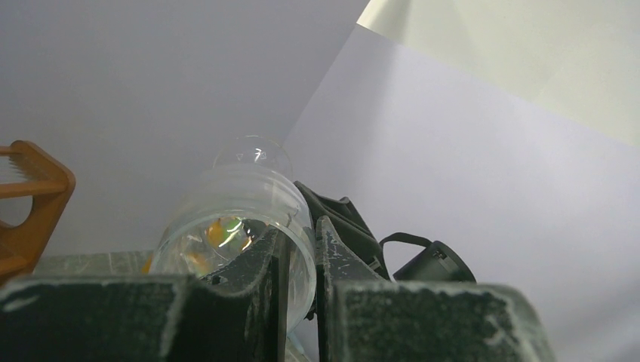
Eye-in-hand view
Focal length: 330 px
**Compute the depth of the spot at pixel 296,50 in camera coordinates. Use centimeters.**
89.8cm

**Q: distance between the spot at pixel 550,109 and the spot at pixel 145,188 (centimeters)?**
99.3cm

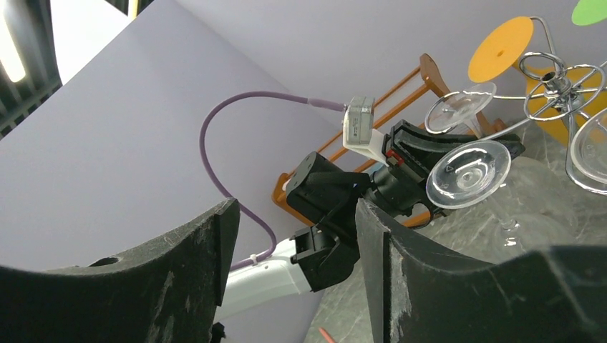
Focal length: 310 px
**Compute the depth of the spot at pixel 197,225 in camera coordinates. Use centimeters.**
11.1cm

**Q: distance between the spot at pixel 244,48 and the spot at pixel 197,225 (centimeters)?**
94.6cm

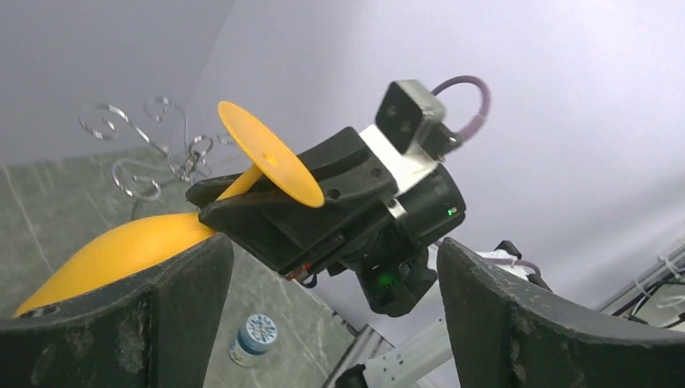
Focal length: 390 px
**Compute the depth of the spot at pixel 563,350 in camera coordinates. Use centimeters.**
6.0cm

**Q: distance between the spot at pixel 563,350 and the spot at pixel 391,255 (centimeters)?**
30.4cm

